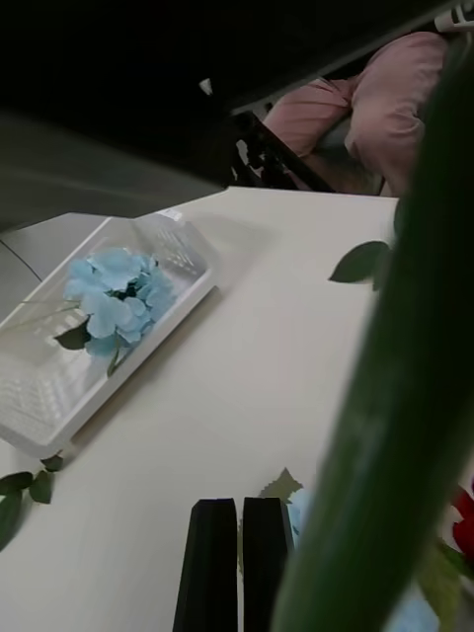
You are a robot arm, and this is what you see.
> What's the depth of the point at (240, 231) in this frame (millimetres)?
646mm, roughly.
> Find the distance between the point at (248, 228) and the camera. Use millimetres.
Maybe 638mm.
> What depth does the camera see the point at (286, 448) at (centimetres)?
Somewhere near 35.6cm.
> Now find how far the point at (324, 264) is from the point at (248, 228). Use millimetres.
That's roughly 195mm.
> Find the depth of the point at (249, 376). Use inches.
The depth is 17.2in.
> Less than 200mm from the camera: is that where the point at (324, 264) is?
no
